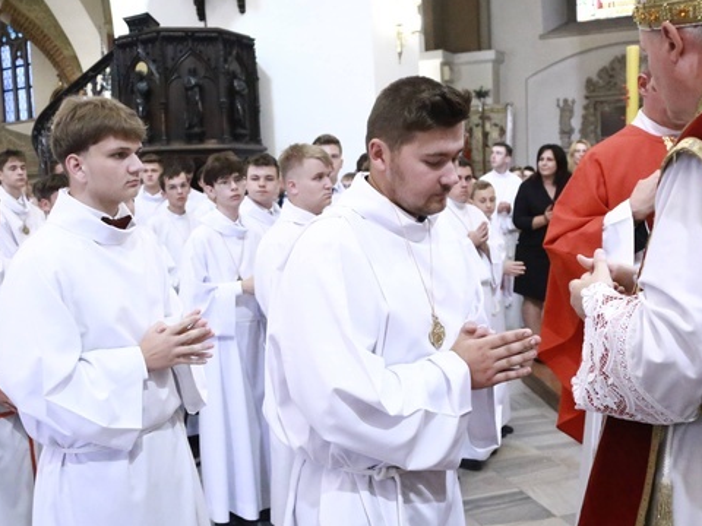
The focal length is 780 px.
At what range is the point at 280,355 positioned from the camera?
6.26ft

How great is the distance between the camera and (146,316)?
2.44 metres

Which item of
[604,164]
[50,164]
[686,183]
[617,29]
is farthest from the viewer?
[617,29]

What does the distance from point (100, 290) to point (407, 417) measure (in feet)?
3.50

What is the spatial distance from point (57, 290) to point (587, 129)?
14018 millimetres

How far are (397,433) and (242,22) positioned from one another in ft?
26.2

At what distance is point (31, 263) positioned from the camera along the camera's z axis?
7.36ft

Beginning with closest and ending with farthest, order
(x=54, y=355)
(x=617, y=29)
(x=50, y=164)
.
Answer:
(x=54, y=355) < (x=50, y=164) < (x=617, y=29)

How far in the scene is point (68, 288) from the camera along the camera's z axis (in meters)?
2.25

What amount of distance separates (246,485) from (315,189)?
5.19 feet

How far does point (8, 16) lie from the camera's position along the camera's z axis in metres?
20.0

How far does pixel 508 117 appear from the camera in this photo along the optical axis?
14719 millimetres

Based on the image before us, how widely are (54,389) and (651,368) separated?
1.54 metres

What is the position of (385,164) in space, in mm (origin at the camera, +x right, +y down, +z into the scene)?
(84, -243, 1945)

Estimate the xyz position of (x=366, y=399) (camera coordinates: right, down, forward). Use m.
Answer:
(0.03, 0.30, 1.71)

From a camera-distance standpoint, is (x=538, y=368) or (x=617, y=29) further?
(x=617, y=29)

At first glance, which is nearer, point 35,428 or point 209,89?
point 35,428

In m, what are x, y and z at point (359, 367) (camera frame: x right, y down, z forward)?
(0.02, 0.23, 1.73)

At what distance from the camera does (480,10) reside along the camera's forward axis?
15.2 metres

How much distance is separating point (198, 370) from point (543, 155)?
4.64 meters

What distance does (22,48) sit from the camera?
22689 millimetres

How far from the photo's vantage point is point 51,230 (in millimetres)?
2329

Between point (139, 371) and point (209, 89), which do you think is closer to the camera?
point (139, 371)
